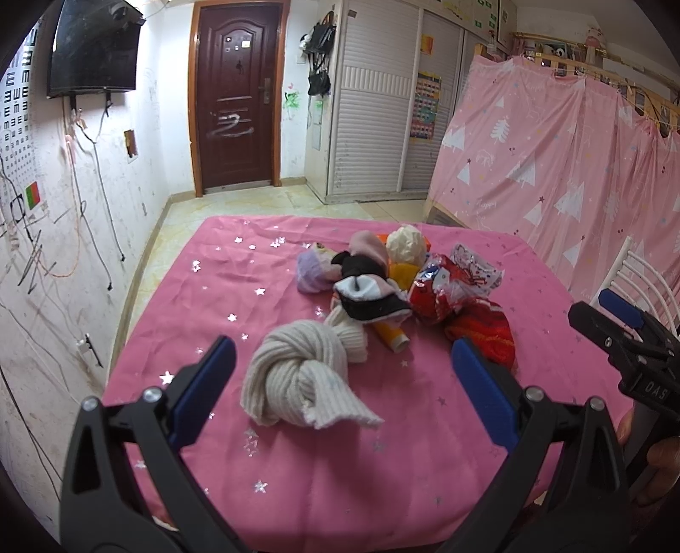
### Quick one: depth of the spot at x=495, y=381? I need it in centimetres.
7.5

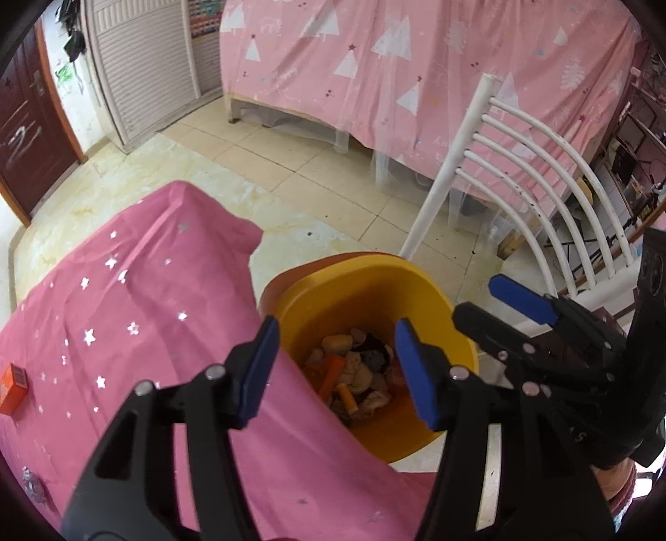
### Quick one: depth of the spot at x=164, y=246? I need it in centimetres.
16.6

